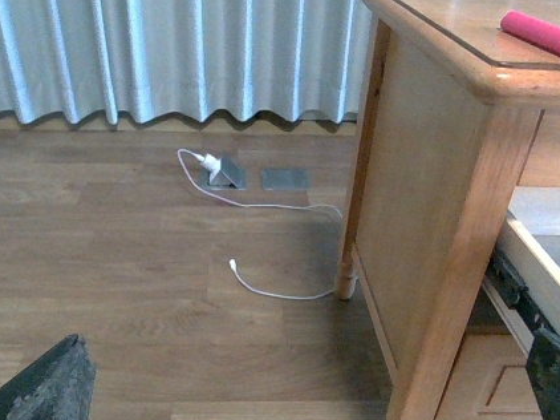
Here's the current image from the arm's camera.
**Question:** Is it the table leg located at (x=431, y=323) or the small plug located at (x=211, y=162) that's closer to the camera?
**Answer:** the table leg

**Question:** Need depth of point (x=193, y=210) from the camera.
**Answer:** 122.5 centimetres

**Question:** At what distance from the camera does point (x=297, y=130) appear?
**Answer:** 171.1 centimetres

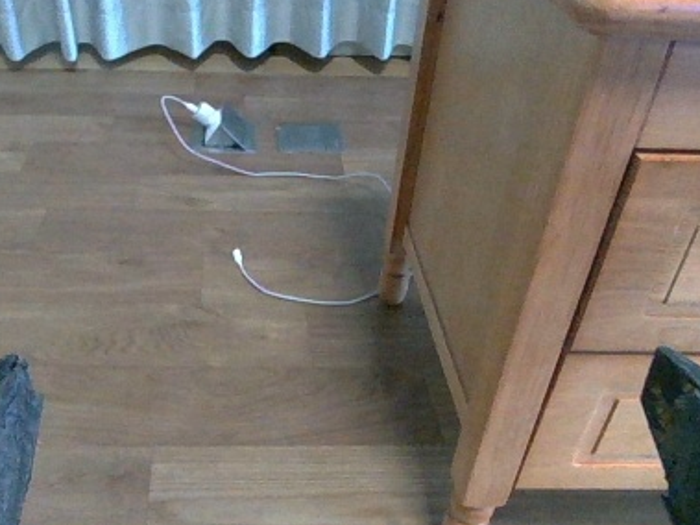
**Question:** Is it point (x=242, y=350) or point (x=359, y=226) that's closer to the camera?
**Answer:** point (x=242, y=350)

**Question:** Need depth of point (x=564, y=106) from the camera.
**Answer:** 42.4 centimetres

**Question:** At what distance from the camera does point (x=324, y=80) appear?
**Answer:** 161.5 centimetres

